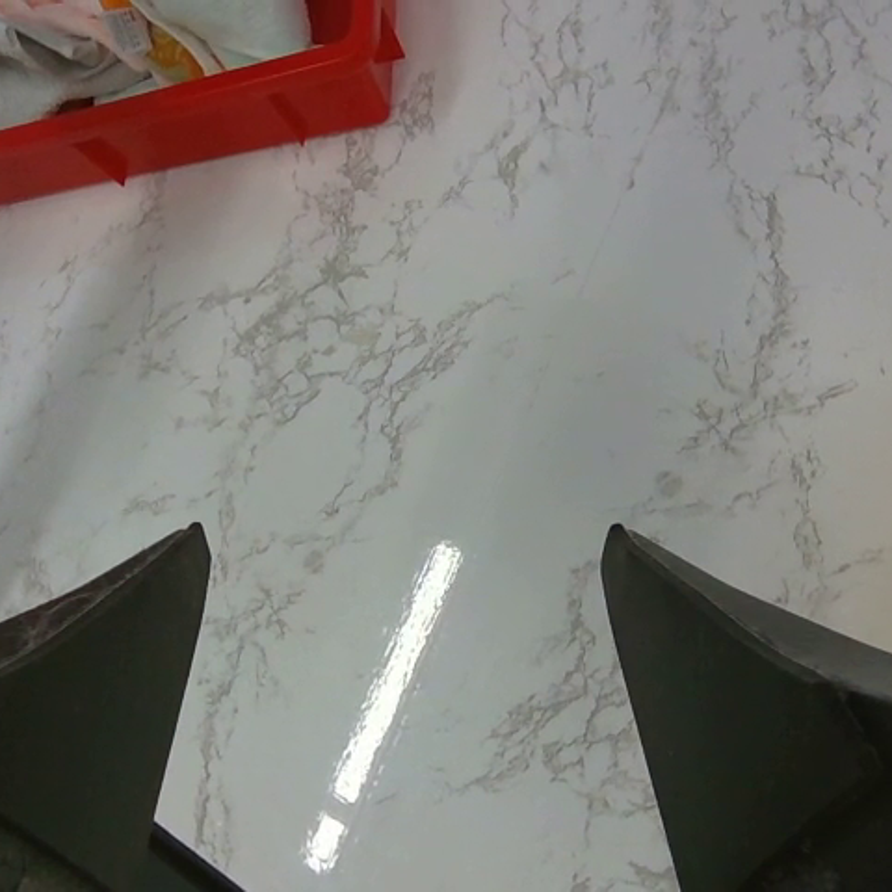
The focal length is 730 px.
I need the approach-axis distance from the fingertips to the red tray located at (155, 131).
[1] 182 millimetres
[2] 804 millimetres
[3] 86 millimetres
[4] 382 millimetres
[4]

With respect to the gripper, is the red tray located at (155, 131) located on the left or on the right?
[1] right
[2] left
[2]

